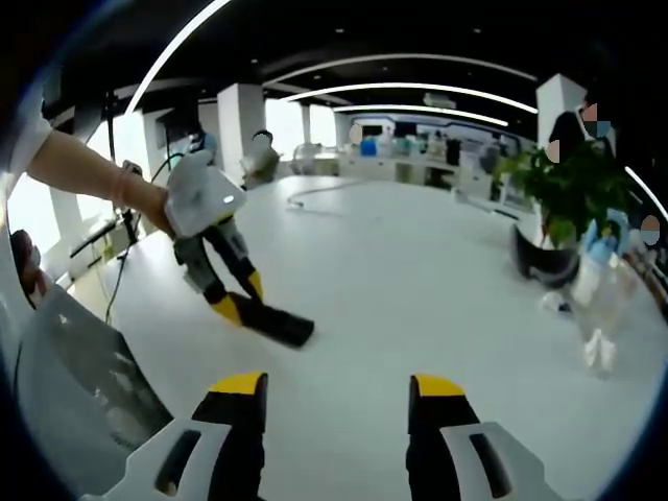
Operator: The remote located at (276, 326) vs the spot at pixel (306, 220), which is nearer the lens?
Robot: the remote located at (276, 326)
Operator: What's the camera's distance to the spot at pixel (246, 113)? I need it in centimetres.
Robot: 268 centimeters
Operator: The spot at pixel (157, 281) and the spot at pixel (258, 99): how much farther off is the second one? I need it in centimetres.
Robot: 239 centimeters
